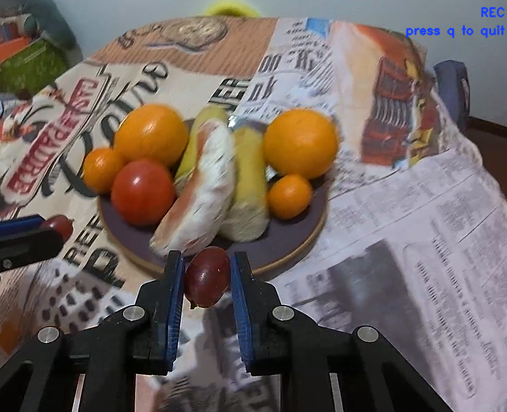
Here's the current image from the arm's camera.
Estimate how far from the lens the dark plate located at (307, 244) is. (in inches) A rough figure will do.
Roughly 7 in.
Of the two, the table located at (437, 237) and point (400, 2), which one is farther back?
Point (400, 2).
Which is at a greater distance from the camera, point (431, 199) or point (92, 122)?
Point (92, 122).
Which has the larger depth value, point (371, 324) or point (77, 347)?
Point (371, 324).
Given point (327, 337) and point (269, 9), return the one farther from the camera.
Point (269, 9).
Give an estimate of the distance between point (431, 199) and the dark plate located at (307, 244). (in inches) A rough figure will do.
Roughly 5 in.
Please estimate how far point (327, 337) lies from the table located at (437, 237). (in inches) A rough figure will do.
Roughly 7 in.
